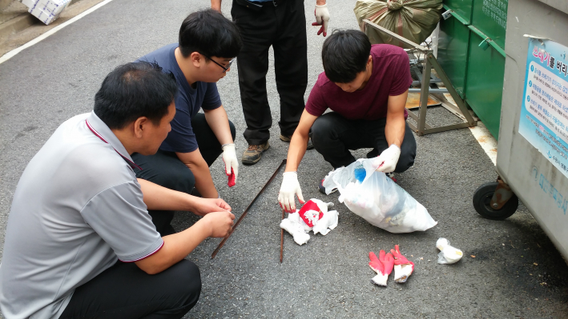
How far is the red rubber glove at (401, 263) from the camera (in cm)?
214.1
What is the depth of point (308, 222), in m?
2.52
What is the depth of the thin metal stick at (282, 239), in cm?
243.8
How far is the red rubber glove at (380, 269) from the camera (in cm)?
218.8
